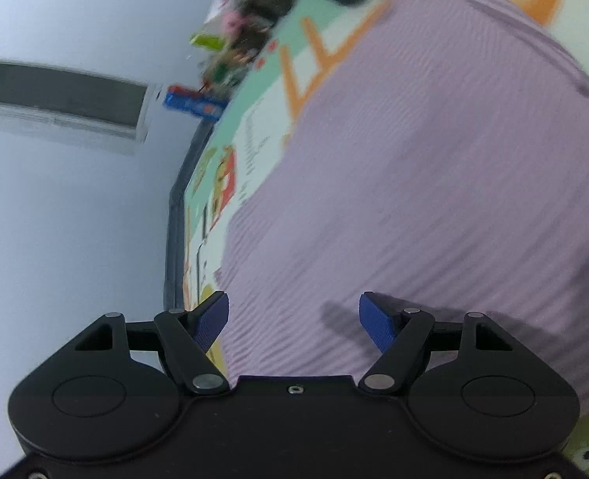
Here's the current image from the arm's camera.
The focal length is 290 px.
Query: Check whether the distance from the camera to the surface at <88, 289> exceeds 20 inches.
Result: Yes.
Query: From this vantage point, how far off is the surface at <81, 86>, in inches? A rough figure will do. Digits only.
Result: 47
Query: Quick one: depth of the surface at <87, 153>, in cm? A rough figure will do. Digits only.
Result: 151
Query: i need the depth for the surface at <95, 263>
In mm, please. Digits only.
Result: 1426
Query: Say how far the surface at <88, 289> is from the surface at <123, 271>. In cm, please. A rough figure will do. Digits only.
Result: 26
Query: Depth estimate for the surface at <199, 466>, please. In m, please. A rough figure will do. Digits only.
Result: 0.03
